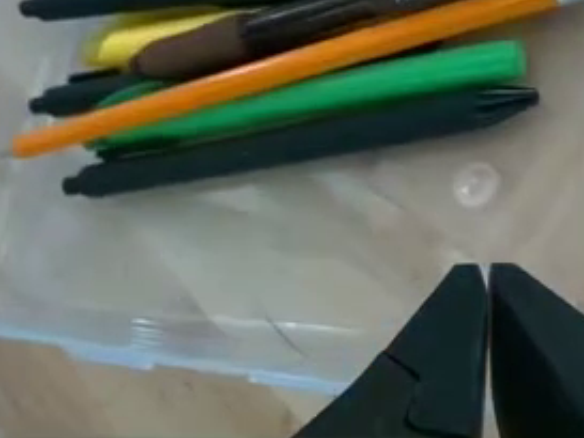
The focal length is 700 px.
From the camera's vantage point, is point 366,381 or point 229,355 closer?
point 366,381

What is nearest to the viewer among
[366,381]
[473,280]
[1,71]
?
[366,381]

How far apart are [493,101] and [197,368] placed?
0.105 m

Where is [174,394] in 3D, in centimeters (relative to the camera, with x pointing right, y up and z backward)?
(-3.0, -4.7, -19.8)

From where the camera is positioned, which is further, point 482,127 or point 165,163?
point 165,163

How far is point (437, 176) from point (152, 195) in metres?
0.093

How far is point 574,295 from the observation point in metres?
0.137

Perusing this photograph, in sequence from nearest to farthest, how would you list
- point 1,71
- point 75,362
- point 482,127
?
point 482,127 < point 75,362 < point 1,71

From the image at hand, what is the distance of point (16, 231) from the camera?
0.832 ft

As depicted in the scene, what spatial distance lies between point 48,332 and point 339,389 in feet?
0.351

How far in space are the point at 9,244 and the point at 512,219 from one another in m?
0.175

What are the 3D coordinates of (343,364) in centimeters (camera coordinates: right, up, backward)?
(1.3, -3.5, -16.8)

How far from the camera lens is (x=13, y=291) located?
0.811 ft

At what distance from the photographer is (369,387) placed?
0.221 feet

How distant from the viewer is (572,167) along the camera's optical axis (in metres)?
0.142

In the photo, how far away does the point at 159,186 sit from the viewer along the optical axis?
0.672 feet

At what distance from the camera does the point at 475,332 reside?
7.8 centimetres

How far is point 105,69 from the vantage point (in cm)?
22.2

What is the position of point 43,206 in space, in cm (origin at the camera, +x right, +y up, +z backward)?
(-7.9, 0.5, -24.8)

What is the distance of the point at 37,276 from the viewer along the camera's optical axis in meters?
0.242

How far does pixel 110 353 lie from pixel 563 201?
137 mm

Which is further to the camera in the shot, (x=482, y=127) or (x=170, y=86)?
(x=170, y=86)

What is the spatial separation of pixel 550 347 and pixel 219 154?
12.9 cm
